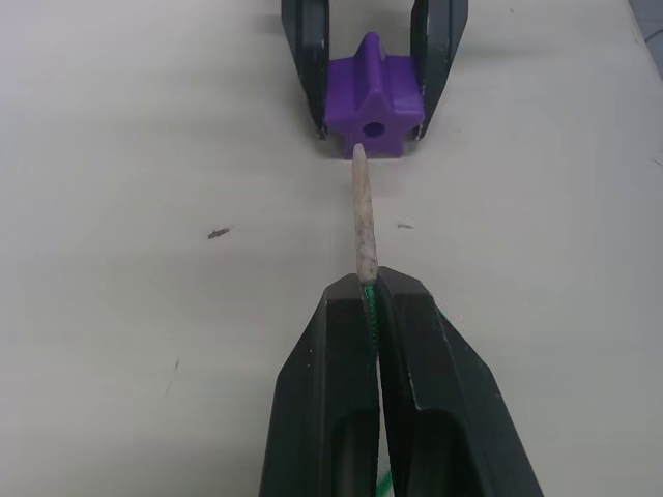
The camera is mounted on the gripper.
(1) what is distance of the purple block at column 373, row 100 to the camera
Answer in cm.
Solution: The depth is 12.7 cm.
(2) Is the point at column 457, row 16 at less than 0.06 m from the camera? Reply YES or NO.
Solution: NO
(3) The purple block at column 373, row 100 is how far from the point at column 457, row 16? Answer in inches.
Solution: My estimate is 1.5 in.
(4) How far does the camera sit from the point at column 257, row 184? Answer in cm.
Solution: Its depth is about 14.5 cm.
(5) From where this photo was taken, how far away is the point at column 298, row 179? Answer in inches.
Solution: I'd estimate 5.8 in.
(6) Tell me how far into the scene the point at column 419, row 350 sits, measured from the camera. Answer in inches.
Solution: The point at column 419, row 350 sits about 2.5 in away.
